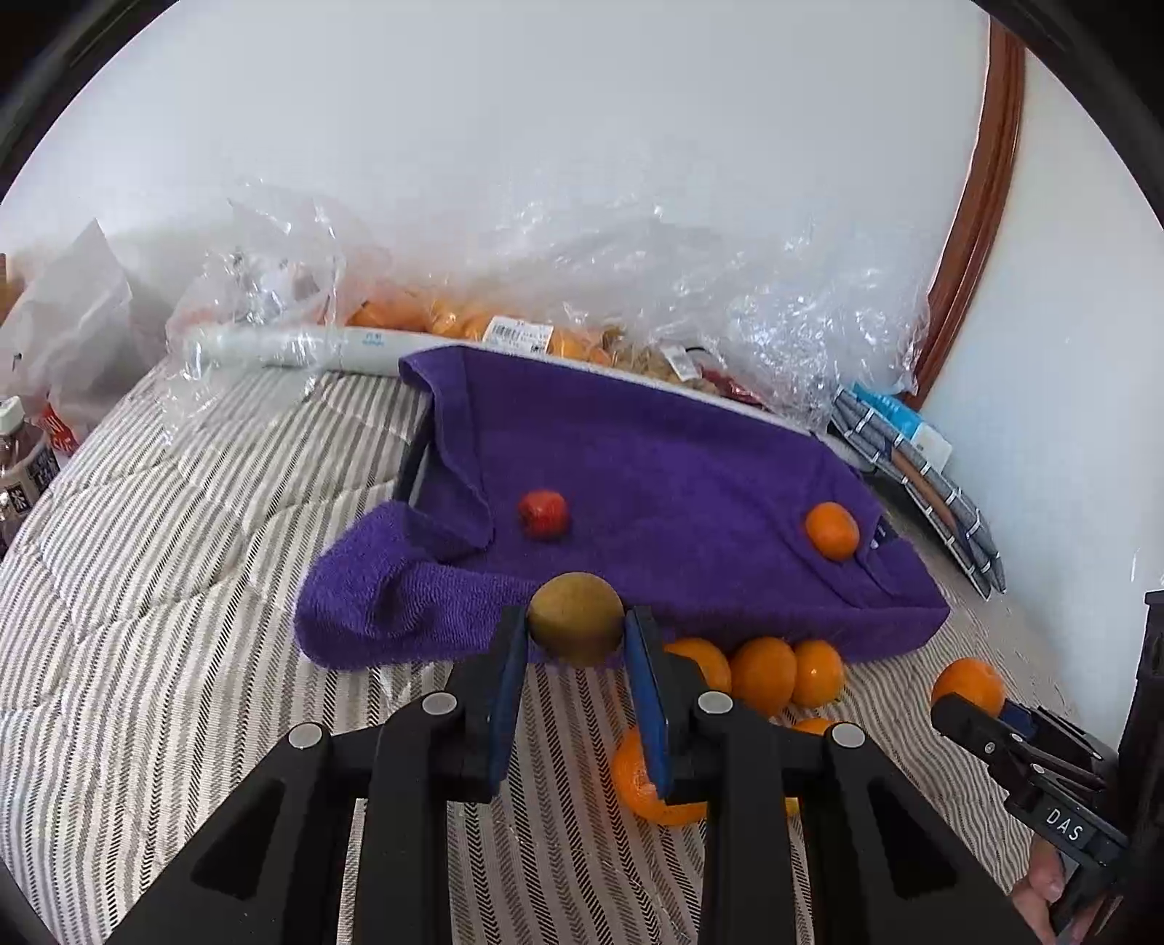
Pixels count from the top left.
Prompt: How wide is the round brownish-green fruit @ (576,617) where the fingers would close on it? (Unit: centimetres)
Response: Around 2.6 centimetres

